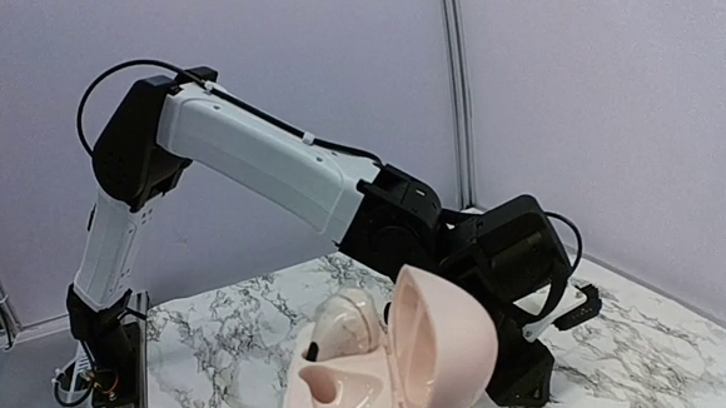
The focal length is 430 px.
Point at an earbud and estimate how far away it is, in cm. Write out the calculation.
Position in the image: (348, 323)
Opposite edges: (314, 329), (377, 317)
Size in pixels = sqrt((377 - 314)^2 + (329 - 317)^2) = 64 px
True size: about 1.4 cm
Distance = focal length * true size / size in pixels = 430 * 1.4 / 64 = 9.4 cm
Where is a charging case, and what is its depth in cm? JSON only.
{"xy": [428, 371], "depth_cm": 7.1}
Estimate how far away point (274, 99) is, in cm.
77.1
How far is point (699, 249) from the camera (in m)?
0.463
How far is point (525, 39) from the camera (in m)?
0.692
